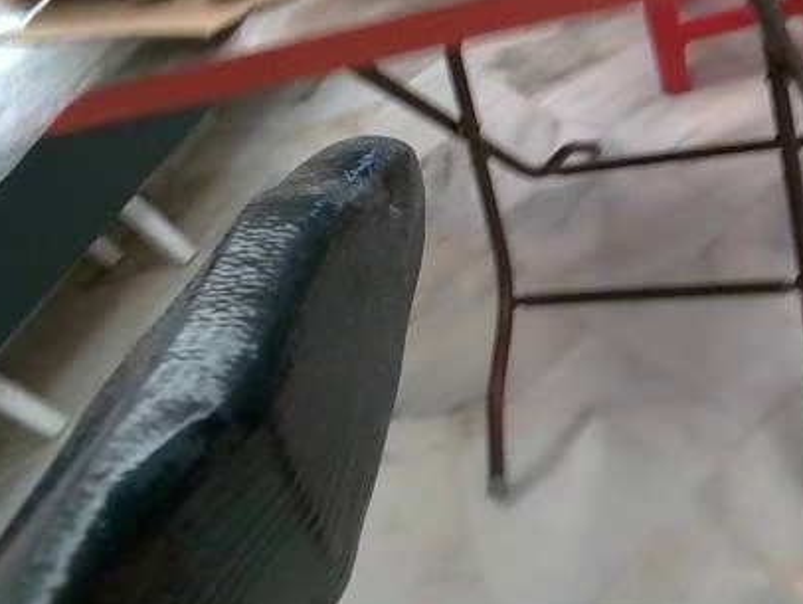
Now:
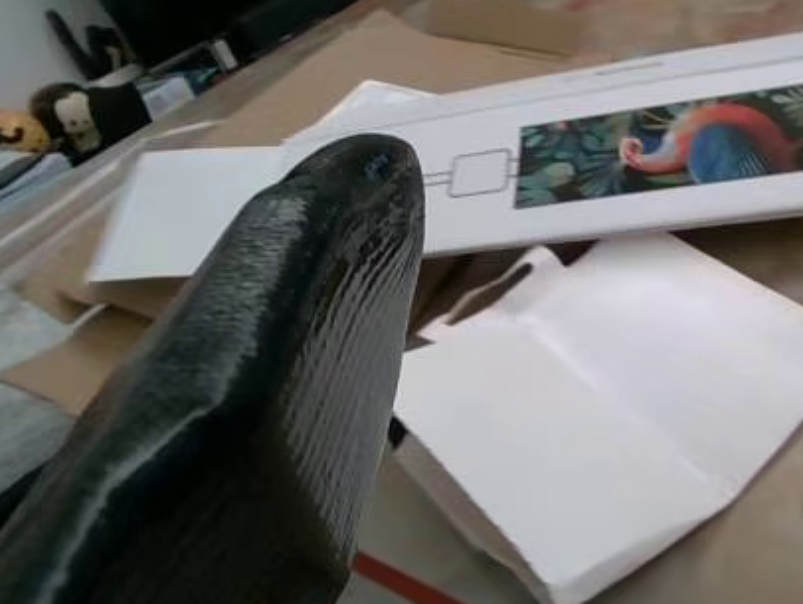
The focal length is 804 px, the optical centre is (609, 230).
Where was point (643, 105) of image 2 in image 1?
out of view
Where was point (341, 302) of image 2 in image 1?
on the gripper
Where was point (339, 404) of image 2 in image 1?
on the gripper
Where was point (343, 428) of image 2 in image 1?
on the gripper
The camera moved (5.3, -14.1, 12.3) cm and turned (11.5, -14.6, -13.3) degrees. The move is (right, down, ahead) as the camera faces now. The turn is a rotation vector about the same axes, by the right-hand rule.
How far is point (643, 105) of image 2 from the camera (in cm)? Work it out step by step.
Same point in image 1: out of view, so can't triangulate
Depth ~ 26.9 cm
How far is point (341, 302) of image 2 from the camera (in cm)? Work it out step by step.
Same point in image 1: it moves with the camera, so can't triangulate
Depth ~ 6.9 cm
